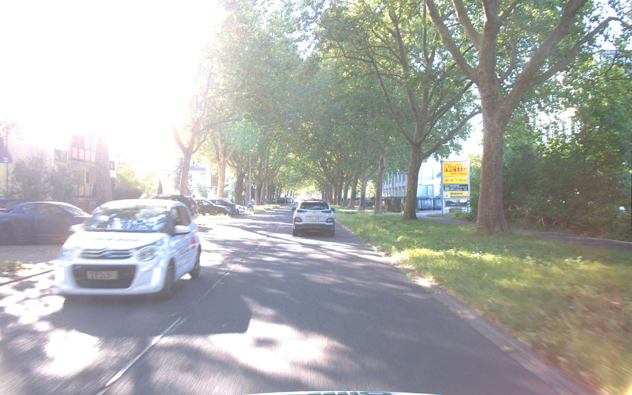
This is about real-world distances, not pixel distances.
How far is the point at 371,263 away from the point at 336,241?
704cm

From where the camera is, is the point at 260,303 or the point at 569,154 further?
the point at 569,154

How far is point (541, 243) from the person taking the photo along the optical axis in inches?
568

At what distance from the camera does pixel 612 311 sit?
21.5ft

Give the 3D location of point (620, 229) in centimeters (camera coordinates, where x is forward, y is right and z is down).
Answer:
(1968, 1110, 123)

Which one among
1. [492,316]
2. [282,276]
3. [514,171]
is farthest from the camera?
[514,171]

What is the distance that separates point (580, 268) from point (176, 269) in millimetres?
7572

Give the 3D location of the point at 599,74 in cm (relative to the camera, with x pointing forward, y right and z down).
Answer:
(2239, 1172, -479)

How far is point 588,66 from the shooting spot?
24197 millimetres

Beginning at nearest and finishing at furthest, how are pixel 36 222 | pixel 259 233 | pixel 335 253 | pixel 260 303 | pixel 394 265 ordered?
pixel 260 303
pixel 394 265
pixel 335 253
pixel 36 222
pixel 259 233

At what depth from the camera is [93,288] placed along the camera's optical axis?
8038 millimetres

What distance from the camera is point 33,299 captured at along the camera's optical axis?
8.28 metres

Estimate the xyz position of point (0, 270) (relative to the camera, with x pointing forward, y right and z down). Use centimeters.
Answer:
(1025, -618, 140)

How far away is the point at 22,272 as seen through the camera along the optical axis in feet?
35.2

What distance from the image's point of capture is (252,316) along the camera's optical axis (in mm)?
7041

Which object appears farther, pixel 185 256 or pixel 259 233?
pixel 259 233

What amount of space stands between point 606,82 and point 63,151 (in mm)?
34827

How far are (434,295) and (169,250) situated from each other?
4.38 meters

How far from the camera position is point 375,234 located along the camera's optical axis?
21.1m

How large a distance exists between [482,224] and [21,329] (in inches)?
621

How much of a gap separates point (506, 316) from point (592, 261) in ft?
18.8

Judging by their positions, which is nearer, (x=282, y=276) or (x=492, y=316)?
(x=492, y=316)

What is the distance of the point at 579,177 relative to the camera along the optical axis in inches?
974
